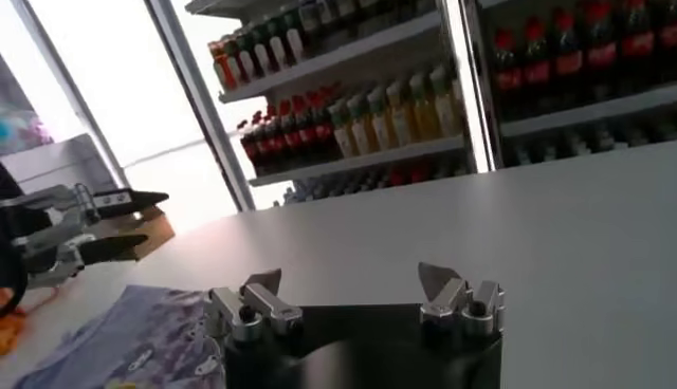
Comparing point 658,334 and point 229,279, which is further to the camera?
point 229,279

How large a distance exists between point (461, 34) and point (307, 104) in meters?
0.614

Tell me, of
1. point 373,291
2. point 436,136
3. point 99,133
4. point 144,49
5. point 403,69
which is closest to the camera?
point 373,291

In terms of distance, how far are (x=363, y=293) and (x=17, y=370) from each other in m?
0.534

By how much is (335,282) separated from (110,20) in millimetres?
2647

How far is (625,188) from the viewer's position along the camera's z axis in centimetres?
42.1

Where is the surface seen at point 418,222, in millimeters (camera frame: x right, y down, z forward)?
(112, 35, 518)

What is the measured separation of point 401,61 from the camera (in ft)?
4.506

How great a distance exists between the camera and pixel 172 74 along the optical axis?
88.34 inches

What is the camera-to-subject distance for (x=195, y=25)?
6.549 ft

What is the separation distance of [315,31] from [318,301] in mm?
1002

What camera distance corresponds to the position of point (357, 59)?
1.437 metres

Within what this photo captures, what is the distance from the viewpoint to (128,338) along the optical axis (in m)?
0.472

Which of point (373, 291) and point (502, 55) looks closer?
point (373, 291)

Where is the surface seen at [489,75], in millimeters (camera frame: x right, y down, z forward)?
(406, -340, 965)

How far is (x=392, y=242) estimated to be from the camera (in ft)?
1.612

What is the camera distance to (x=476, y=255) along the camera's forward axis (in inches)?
15.84
